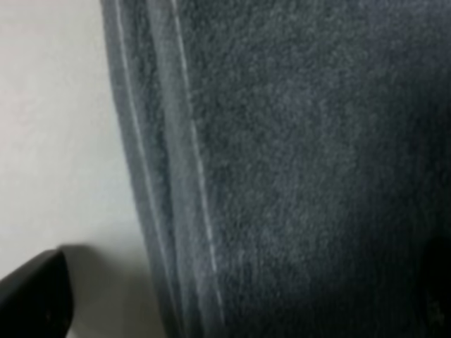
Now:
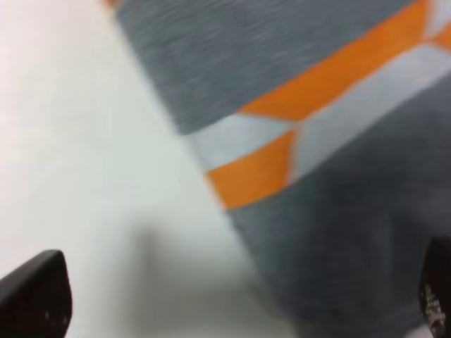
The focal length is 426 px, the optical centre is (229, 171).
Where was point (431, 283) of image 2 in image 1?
on the gripper
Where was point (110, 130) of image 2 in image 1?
out of view
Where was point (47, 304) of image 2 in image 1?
on the gripper
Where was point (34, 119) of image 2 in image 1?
out of view
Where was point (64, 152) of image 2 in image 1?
out of view
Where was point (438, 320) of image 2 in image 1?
on the gripper
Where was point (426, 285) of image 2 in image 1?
on the gripper
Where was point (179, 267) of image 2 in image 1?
out of view
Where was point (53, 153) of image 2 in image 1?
out of view
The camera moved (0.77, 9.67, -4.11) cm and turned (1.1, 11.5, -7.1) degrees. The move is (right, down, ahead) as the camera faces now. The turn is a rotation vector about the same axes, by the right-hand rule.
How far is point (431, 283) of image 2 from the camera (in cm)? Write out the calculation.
In image 1: it moves with the camera, so can't triangulate
Depth by eye ≈ 9.9 cm
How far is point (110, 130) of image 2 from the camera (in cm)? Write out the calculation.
In image 1: out of view, so can't triangulate
Depth by eye ≈ 17.0 cm
